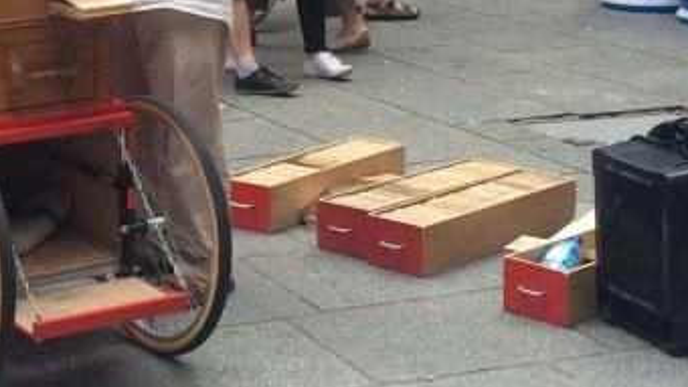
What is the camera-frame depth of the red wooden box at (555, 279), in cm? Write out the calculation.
Edge pixels: (571, 222), (571, 328)
Actual size across the view ≈ 29.9 cm
Size in the image = 328 - 222 = 106 px
Focal length ≈ 1790 px
Depth = focal length × actual size / size in the image = 1790 × 29.9 / 106 = 504.9 cm
